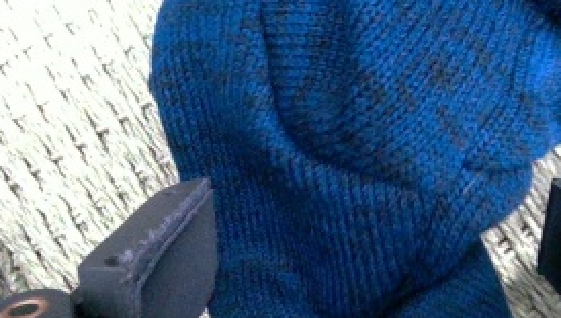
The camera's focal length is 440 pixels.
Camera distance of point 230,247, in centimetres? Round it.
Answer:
13 cm
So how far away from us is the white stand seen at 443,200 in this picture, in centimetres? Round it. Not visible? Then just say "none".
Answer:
none
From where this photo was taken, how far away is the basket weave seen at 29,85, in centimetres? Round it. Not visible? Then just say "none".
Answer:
21 cm
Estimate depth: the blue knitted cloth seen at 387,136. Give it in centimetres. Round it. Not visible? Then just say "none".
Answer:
10 cm
